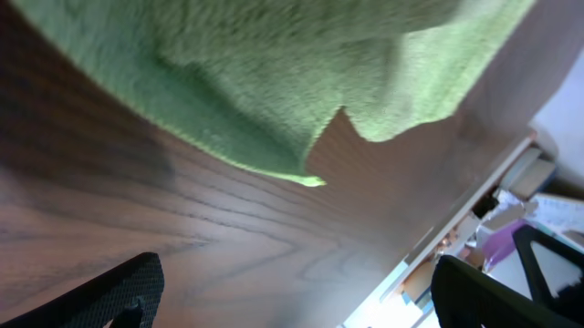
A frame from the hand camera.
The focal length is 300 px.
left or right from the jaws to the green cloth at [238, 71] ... Left
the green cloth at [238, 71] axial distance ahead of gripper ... 3.8 cm
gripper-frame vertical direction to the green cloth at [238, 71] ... Up
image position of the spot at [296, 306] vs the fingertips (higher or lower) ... Lower
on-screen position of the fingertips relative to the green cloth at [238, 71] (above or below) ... Below
